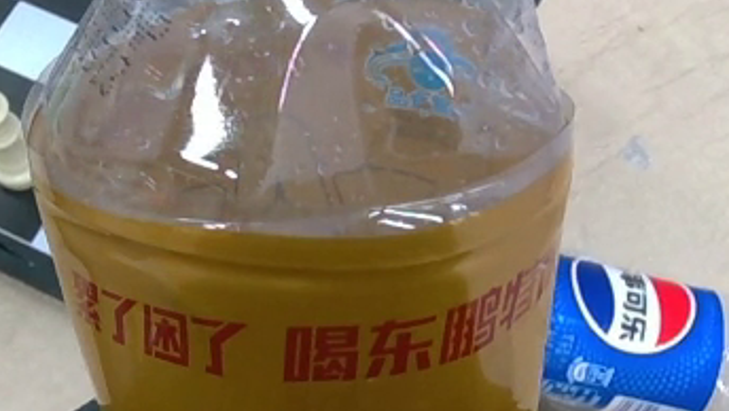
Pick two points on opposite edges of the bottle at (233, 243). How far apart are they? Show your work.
Real size: about 4.7 cm
Opposite edges: (51, 243), (558, 243)
Size in the image = 558 - 51 = 507 px
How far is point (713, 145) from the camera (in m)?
0.43
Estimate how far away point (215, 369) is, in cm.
7.2
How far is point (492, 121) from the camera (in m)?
0.07
